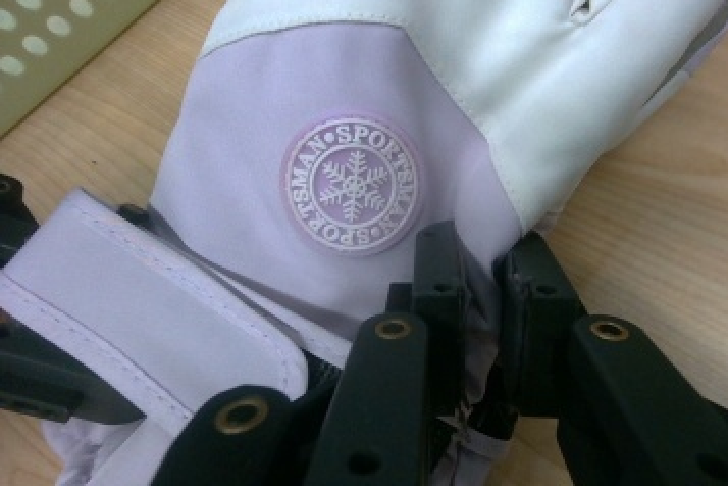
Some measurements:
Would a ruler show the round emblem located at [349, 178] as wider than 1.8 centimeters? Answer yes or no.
yes
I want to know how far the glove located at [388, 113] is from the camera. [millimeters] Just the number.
91
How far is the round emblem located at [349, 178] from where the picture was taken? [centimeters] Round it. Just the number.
9
